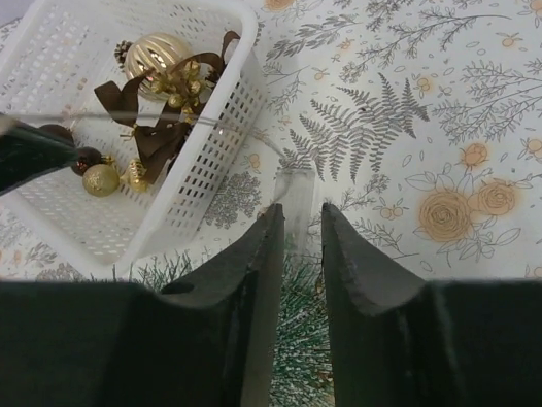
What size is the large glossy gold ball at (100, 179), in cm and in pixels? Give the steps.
Actual span ≈ 3.6 cm
Endpoints: (100, 164), (100, 196)
Span in pixels = 196 - 164 = 32 px
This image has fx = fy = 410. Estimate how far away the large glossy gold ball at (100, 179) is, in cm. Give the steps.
Depth = focal length × actual span / span in pixels = 410 × 3.6 / 32 = 46.1 cm
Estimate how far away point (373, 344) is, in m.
0.051
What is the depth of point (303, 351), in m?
0.242
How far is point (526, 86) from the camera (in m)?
0.333
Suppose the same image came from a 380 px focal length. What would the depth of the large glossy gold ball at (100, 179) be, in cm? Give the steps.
Depth = focal length × actual span / span in pixels = 380 × 3.6 / 32 = 42.8 cm
